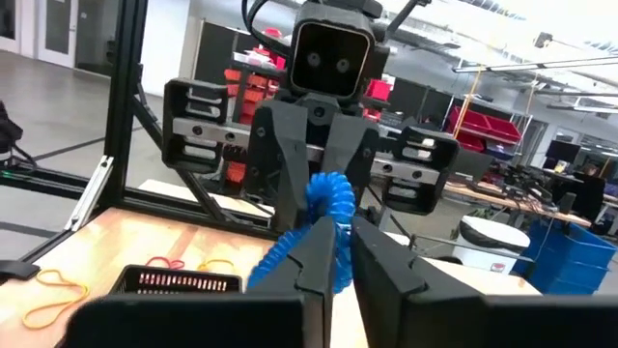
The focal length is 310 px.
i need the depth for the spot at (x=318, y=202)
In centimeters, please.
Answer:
12.5 cm.
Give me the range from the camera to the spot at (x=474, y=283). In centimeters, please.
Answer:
42.3 cm.
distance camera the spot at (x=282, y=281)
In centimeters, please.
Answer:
6.2 cm.
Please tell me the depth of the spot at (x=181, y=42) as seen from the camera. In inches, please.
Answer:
180.4 in.
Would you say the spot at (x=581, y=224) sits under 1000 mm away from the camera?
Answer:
No.
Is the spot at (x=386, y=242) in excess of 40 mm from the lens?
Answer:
Yes.
